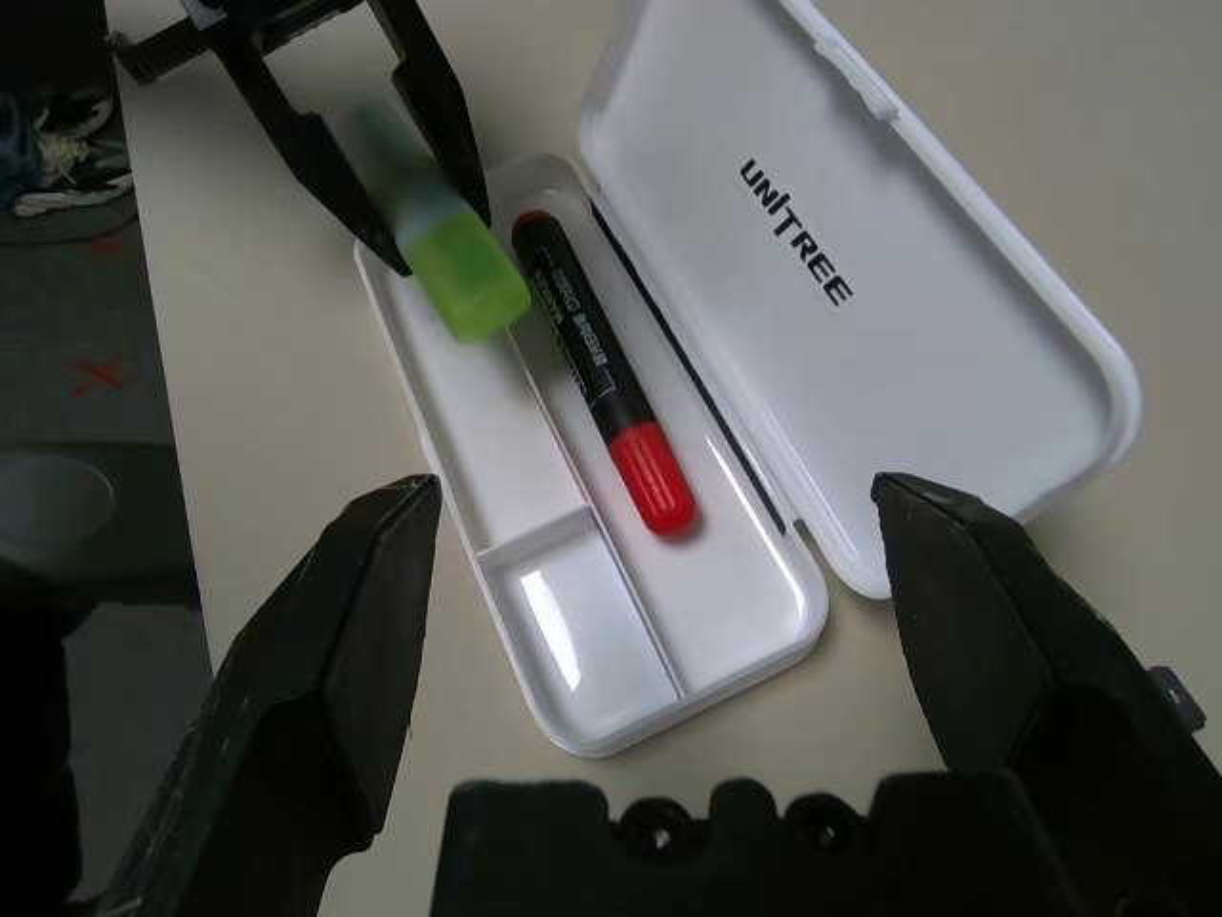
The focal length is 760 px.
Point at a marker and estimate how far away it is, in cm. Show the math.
Pixel: (634, 438)
Endpoints: (580, 385), (628, 362)
Apparent size = √((628 - 580)² + (385 - 362)²) = 53 px
Real size ≈ 1.6 cm
Depth = focal length · real size / apparent size = 760 · 1.6 / 53 = 22.9 cm
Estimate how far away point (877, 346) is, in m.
0.188
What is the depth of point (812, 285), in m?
0.203
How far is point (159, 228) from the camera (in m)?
0.289
